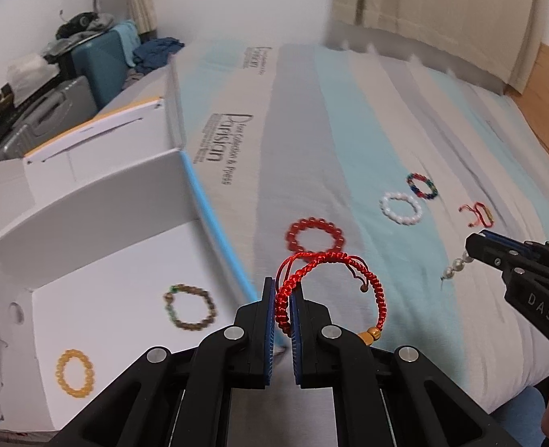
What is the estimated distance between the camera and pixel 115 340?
0.226 metres

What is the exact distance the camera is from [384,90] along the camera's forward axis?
696 millimetres

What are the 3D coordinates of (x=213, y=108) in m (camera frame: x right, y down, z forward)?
(-0.158, -0.293, 0.571)

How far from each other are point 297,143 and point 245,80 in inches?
15.76

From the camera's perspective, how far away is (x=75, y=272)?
27.1 centimetres

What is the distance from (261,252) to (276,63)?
78.8cm

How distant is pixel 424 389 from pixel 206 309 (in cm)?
25.2

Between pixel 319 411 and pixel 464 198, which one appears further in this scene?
pixel 464 198

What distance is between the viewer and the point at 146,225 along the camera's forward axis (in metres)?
0.299

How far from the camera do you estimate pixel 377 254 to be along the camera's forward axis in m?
0.315

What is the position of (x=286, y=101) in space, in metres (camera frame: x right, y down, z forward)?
(0.032, -0.326, 0.603)

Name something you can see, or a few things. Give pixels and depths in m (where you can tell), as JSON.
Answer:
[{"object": "open white box", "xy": [82, 212], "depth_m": 0.230}, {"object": "yellow bead bracelet", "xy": [75, 372]}, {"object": "brown bead bracelet", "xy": [191, 306]}, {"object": "red braided cord bracelet", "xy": [364, 277]}]

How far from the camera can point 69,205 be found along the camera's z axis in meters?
0.213

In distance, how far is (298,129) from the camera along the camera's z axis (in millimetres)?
505

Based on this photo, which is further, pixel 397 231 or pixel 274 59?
pixel 274 59

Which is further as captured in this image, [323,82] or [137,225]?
[323,82]

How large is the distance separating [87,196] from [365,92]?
77.8 cm

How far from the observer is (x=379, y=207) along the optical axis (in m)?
0.367
